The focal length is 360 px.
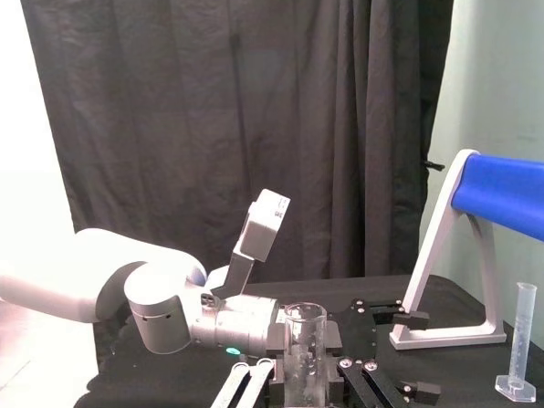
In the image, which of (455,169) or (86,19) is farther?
(86,19)

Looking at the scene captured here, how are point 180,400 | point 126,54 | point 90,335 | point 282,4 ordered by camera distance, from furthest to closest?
1. point 90,335
2. point 126,54
3. point 282,4
4. point 180,400

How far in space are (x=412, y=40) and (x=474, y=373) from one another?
68.8cm

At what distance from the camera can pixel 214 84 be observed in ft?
3.78

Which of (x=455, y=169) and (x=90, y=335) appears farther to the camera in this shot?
(x=90, y=335)

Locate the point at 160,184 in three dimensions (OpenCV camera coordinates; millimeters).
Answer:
(-391, -67, 1270)

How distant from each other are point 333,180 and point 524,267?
1.720 feet

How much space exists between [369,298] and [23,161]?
148.6 centimetres

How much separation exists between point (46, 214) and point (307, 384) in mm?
1670

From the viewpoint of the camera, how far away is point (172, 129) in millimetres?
1215

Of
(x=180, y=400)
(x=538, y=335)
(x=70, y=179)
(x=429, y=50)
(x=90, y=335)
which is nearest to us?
(x=180, y=400)

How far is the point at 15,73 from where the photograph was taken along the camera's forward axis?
4.530 ft

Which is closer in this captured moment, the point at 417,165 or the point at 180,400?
the point at 180,400

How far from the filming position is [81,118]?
126.4cm

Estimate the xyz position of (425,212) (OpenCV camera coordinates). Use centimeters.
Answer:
(54.1, 2.9, 124.7)

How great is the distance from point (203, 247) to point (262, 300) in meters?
0.97

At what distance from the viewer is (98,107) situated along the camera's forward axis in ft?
4.09

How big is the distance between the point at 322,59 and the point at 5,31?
3.919ft

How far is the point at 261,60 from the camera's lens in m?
1.11

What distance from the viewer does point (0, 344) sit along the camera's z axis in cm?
166.0

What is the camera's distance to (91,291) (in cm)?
36.3

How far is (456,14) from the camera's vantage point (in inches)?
43.25

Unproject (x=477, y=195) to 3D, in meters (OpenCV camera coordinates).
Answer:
(0.241, -0.010, 0.413)
